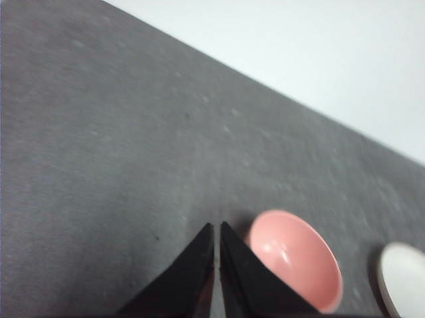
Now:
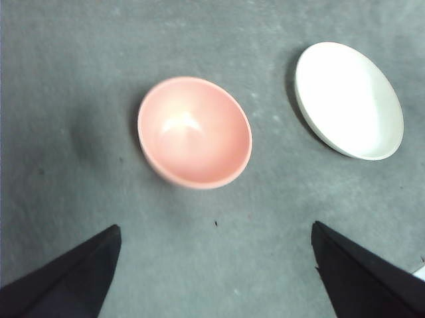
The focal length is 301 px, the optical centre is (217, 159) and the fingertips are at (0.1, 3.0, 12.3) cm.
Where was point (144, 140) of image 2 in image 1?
[254, 247]
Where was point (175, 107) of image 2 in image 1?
[277, 236]
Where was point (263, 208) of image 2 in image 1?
out of view
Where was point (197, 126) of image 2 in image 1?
[288, 261]
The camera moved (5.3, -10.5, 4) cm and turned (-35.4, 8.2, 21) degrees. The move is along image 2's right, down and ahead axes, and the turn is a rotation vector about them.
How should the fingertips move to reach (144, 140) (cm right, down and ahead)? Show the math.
Match in image 1: (254, 247)
Lens distortion: small
With the camera's turn undone = (254, 247) rotated by (35.4, -8.2, -21) degrees = (205, 47)
Disparity in y = 47 − 140 = -93 px
Pixels from centre = 47 − 159 = -112 px
Depth = (focal length × move down − pixels from centre × move ahead) ÷ disparity = (301 × (-10.5) − (-112) × 4) ÷ (-93) = (-3160.5 − (-448)) ÷ (-93) = -2712.5 ÷ (-93) = 29.2 cm
Right of the camera = (x − centre x) × depth ÷ focal length = (144 − 217) × 29.2 ÷ 301 = -7.1 cm
Down from the camera = (y − centre y) × depth ÷ focal length = (140 − 159) × 29.2 ÷ 301 = -1.8 cm
Offset = (right, down, depth) − fingertips = (-7.1, -1.8, 29.2) − (0.1, 3.0, 12.3) = (-7.2, -4.8, 16.9) cm
Between the fingers? no
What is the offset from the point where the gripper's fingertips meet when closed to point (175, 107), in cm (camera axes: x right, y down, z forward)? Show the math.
Match in image 1: (277, 236)
Lens distortion: small
With the camera's turn undone = (277, 236) rotated by (35.4, -8.2, -21) degrees = (223, 27)
Disparity in y = 27 − 107 = -80 px
Pixels from centre = 27 − 159 = -132 px
Depth = (focal length × move down − pixels from centre × move ahead) ÷ disparity = (301 × (-10.5) − (-132) × 4) ÷ (-80) = (-3160.5 − (-528)) ÷ (-80) = -2632.5 ÷ (-80) = 32.9 cm
Right of the camera = (x − centre x) × depth ÷ focal length = (175 − 217) × 32.9 ÷ 301 = -4.6 cm
Down from the camera = (y − centre y) × depth ÷ focal length = (107 − 159) × 32.9 ÷ 301 = -5.7 cm
Offset = (right, down, depth) − fingertips = (-4.6, -5.7, 32.9) − (0.1, 3.0, 12.3) = (-4.7, -8.7, 20.6) cm
Between the fingers? no
